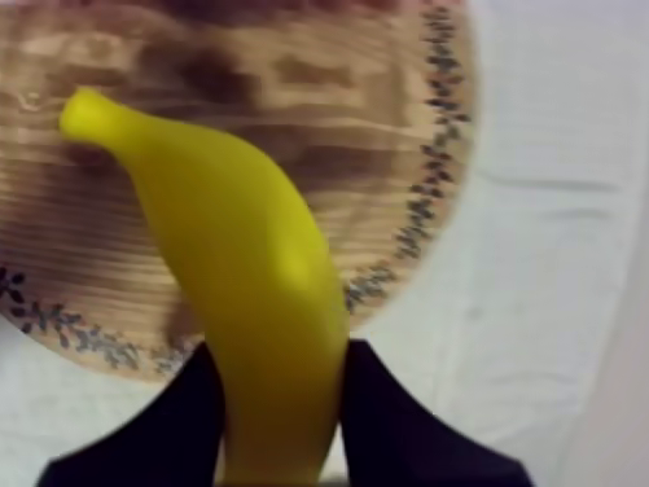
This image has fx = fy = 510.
Find the distance between pixel column 312, row 64 and the camera. No need to be exact. Answer: 244 mm
how far is pixel column 368, row 210 from pixel column 420, row 42 in real life
No need to be exact. Answer: 97 mm
If I'm looking through this camera, how far away is pixel column 420, row 42? No need to be exact. Answer: 253 mm
how far away is pixel column 617, row 128 from the camera in this shot
No need to be exact. Answer: 330 mm
